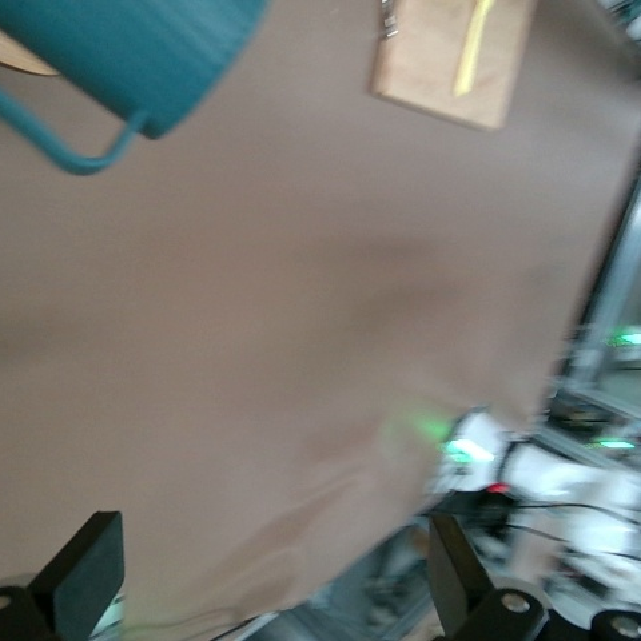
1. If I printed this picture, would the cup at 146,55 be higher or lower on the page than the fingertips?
Higher
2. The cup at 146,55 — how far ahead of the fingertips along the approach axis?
0.025 m
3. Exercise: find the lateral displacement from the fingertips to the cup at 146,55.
Left: 0.046 m
